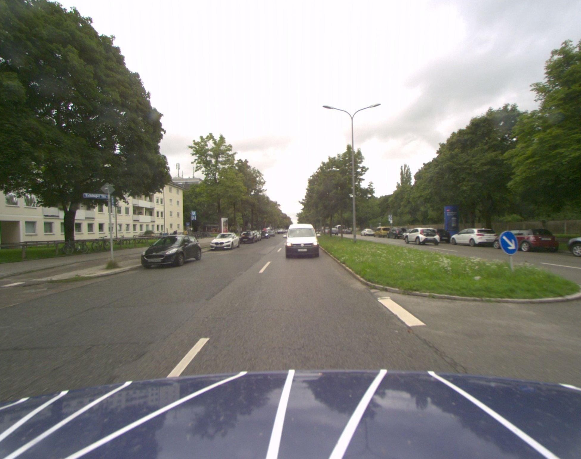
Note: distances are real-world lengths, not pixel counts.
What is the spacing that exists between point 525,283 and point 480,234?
691 inches

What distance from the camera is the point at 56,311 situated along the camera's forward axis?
20.6 feet

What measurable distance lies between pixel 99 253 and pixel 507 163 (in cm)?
3113

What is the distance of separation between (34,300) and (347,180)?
20.2 meters

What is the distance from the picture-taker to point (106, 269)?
1152 cm

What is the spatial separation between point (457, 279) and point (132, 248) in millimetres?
23261

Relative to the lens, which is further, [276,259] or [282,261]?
[276,259]

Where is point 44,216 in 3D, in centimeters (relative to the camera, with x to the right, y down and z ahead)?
(-2813, -152, 3129)

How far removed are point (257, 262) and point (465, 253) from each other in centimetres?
1240

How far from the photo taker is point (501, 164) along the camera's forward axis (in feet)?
70.0

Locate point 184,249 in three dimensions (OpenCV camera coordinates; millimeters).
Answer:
(-5146, 957, 13143)

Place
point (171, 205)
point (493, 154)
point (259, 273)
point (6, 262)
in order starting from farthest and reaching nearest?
1. point (171, 205)
2. point (493, 154)
3. point (6, 262)
4. point (259, 273)

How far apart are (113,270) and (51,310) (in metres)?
5.62

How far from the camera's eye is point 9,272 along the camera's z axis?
11239 mm

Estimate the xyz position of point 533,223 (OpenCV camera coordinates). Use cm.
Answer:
(3587, -86, 3992)

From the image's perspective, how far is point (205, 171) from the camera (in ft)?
97.2

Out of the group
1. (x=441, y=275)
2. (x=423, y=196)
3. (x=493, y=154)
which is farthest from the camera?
(x=423, y=196)

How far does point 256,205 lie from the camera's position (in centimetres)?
4399

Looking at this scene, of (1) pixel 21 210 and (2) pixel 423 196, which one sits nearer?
(1) pixel 21 210

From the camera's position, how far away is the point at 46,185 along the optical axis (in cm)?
1977

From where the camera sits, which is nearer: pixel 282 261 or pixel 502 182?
pixel 282 261

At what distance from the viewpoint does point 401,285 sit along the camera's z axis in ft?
21.2

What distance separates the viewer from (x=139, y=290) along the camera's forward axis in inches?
318
